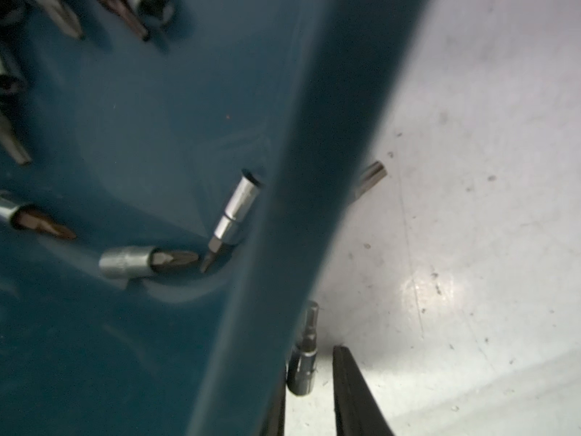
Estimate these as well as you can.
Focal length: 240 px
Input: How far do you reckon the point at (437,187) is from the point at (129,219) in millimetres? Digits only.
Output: 101
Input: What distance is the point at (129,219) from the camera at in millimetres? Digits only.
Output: 85
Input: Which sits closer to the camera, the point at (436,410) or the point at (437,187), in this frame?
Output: point at (437,187)
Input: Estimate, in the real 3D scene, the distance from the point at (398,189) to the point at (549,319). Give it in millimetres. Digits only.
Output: 66
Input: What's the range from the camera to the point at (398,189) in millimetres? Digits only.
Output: 74
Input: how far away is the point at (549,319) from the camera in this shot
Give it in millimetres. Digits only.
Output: 78
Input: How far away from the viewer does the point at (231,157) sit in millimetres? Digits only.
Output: 76
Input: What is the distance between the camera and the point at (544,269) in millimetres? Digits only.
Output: 74
